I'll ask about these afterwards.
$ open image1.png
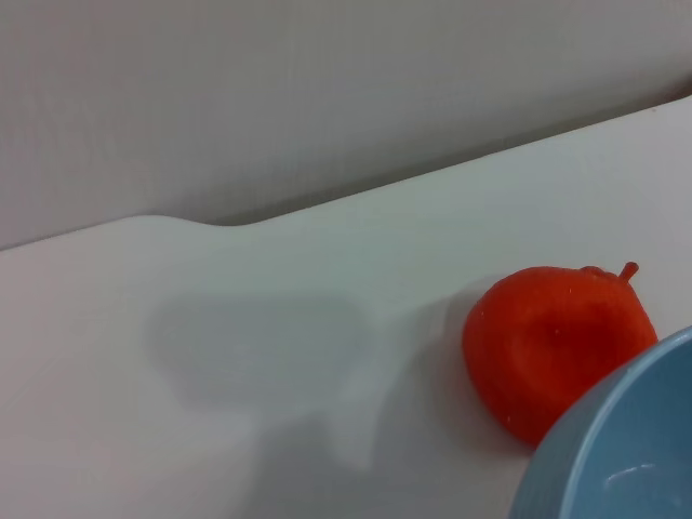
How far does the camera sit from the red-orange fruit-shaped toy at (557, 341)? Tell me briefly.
279mm or so.

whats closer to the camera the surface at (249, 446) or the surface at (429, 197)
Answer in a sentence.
It looks like the surface at (249, 446) is nearer.

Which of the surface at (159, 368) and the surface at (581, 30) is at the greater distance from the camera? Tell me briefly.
Farther: the surface at (581, 30)

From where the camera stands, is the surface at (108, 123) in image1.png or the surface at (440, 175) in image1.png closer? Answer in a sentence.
The closer one is the surface at (108, 123) in image1.png.

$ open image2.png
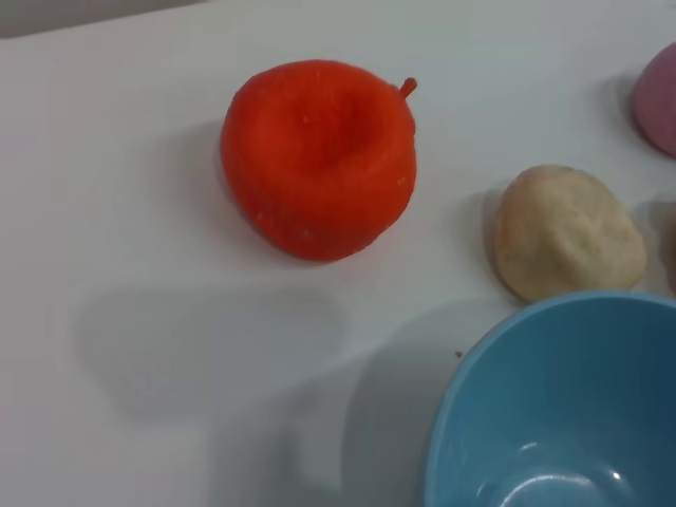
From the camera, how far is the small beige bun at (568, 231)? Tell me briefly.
Around 267mm.

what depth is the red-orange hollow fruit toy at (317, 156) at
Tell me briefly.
Estimated at 248mm.

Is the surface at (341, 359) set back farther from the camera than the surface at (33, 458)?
yes

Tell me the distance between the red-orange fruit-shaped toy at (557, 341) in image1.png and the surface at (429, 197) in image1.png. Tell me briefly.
120mm or so.

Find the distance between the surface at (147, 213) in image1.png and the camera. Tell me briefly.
Roughly 344mm.

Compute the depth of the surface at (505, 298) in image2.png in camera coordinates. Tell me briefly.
About 288mm.

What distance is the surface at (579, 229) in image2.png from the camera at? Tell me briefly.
Roughly 267mm.

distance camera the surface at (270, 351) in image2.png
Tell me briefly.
256mm, roughly.

